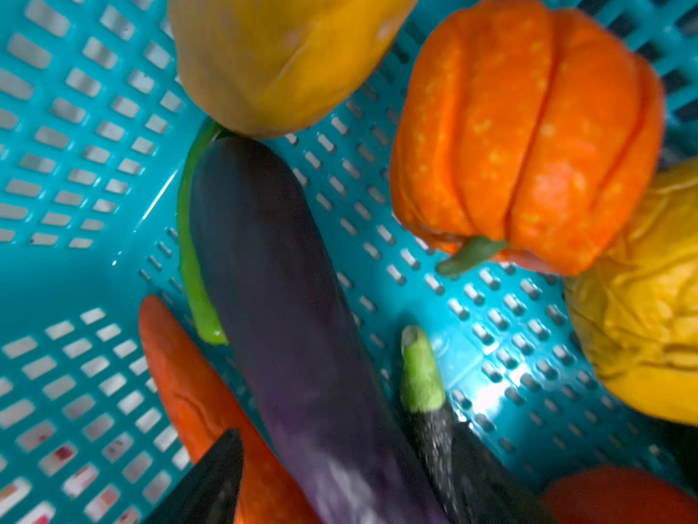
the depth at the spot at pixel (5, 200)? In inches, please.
4.0 in
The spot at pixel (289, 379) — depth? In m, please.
0.091 m
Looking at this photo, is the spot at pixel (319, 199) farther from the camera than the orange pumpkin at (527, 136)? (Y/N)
Y
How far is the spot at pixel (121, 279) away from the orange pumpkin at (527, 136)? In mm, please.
182 mm
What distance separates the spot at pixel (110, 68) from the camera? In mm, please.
99 mm
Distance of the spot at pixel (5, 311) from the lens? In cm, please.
11.2 cm
